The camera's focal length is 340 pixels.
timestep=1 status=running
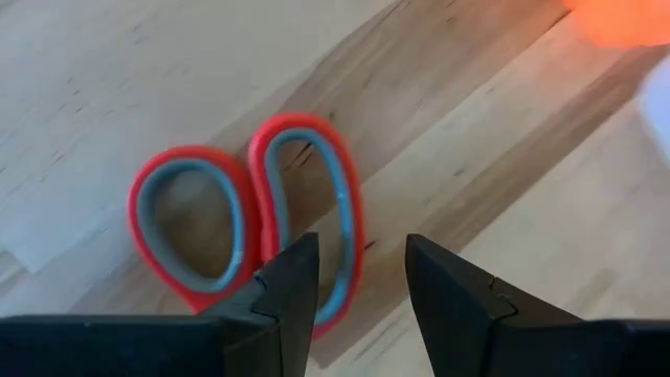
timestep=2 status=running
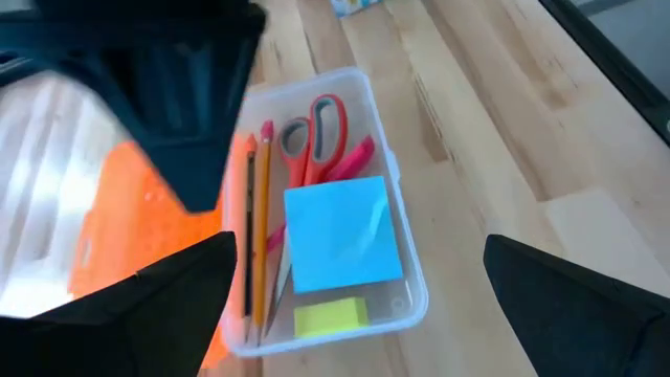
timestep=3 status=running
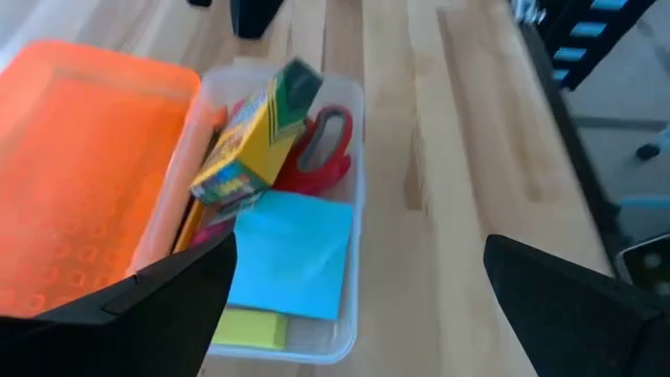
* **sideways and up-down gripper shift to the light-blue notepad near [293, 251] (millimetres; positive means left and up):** (39, -57)
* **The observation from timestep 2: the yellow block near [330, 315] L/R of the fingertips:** left
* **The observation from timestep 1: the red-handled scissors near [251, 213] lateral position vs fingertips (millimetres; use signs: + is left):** 39
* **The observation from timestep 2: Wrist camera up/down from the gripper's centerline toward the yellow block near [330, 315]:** down
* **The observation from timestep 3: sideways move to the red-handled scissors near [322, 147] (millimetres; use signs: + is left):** 22
